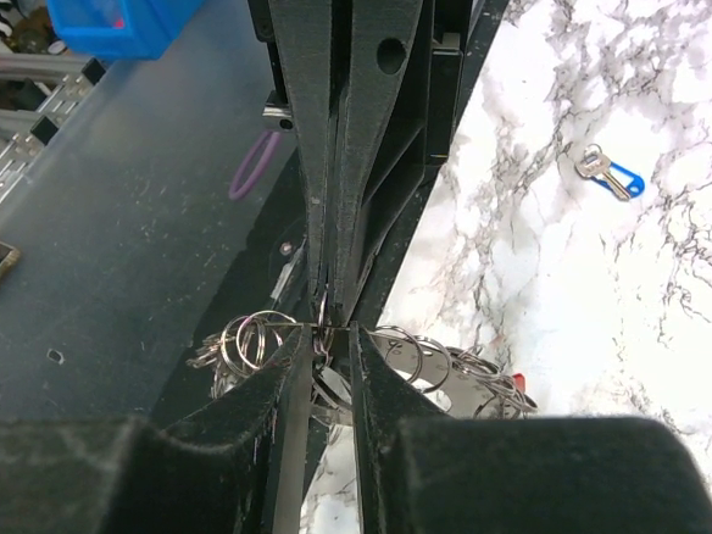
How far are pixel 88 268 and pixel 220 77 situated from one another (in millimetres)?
287

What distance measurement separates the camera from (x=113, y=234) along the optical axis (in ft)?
1.676

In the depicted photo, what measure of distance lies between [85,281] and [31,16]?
168.7 centimetres

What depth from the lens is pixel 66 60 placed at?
695 millimetres

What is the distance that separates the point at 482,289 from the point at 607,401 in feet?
0.374

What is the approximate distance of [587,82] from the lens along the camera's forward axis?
44.6cm

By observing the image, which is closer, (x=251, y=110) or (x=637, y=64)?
(x=637, y=64)

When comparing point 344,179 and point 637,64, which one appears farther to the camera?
point 637,64

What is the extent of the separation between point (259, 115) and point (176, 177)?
11.7 centimetres

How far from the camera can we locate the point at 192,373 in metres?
0.395

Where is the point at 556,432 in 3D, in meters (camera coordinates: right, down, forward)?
(0.014, 0.012, 0.034)

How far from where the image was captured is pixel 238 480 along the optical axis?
0.166 ft

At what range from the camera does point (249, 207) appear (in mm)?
475

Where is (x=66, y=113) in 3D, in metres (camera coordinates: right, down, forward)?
(-0.408, -0.215, 0.666)

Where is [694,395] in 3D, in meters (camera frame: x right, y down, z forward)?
(0.210, 0.080, 0.294)

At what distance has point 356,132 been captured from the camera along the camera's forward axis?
14.2 centimetres

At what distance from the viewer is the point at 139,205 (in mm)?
523

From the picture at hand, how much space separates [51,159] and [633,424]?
0.734m

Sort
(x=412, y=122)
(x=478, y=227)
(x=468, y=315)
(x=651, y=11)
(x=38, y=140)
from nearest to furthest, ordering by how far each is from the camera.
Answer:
(x=412, y=122) < (x=468, y=315) < (x=478, y=227) < (x=651, y=11) < (x=38, y=140)

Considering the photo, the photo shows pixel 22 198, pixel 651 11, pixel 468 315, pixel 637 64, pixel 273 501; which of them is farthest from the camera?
pixel 22 198

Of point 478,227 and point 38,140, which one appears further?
point 38,140

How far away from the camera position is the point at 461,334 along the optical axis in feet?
1.164

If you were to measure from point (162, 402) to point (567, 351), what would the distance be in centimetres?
31.6
